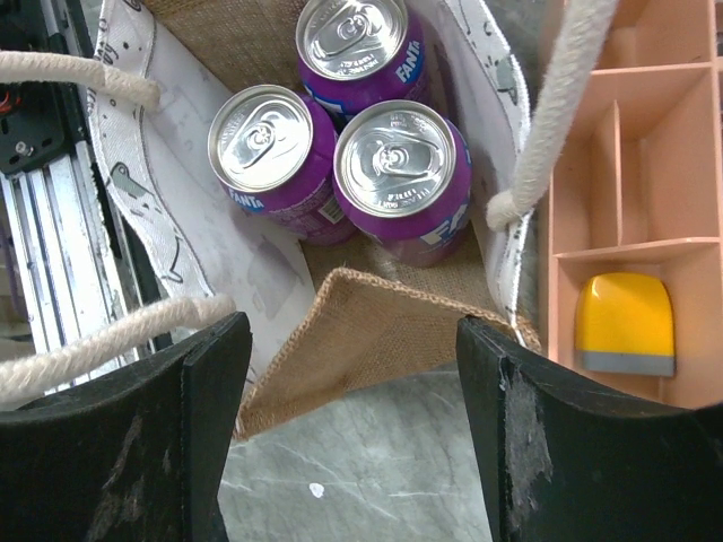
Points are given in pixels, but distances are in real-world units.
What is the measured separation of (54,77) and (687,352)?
0.301 meters

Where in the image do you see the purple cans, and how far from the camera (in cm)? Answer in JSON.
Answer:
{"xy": [395, 169], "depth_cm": 19.3}

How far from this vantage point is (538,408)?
0.274 feet

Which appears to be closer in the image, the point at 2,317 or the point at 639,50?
the point at 639,50

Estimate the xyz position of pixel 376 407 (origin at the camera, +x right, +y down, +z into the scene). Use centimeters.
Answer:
(0.4, 9.2, 29.4)

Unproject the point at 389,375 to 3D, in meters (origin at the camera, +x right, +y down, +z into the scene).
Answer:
(0.012, 0.069, 0.287)

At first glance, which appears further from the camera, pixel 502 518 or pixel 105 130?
pixel 105 130

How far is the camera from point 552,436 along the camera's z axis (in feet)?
0.254

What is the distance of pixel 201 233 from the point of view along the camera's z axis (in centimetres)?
21.2

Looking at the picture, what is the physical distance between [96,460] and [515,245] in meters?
0.123

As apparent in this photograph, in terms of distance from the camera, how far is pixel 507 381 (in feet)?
0.328

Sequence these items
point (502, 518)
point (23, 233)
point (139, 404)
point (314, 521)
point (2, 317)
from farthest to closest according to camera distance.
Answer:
point (2, 317), point (23, 233), point (314, 521), point (502, 518), point (139, 404)

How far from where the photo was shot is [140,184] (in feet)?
0.637

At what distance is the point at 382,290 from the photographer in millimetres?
163

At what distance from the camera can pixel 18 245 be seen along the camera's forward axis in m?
0.373

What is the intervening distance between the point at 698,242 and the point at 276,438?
26.9cm

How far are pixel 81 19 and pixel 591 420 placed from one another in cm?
50.6

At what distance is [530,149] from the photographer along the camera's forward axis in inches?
4.62
